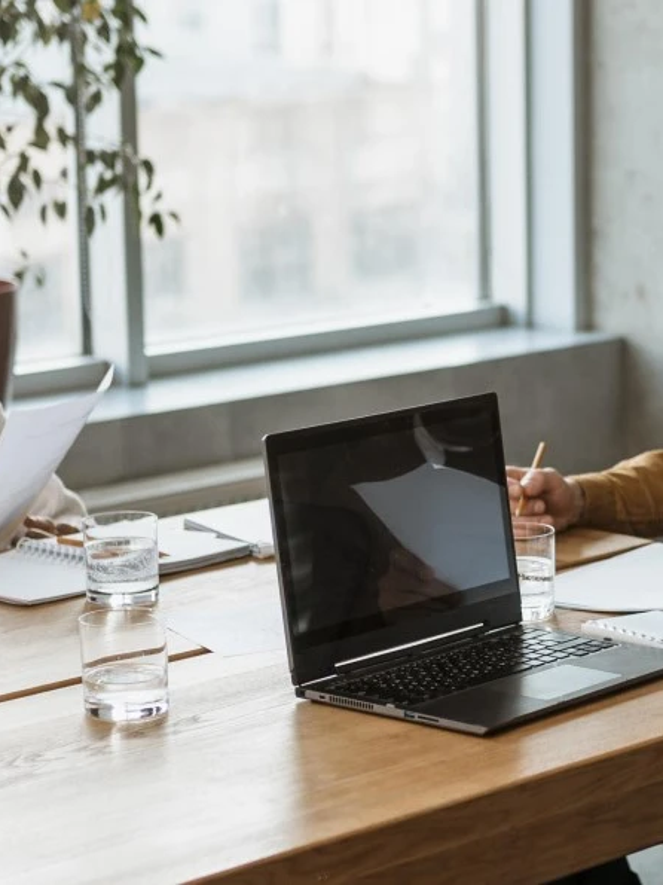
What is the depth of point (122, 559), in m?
2.275
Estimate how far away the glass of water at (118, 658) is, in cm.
192.0
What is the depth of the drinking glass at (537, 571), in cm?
229.7
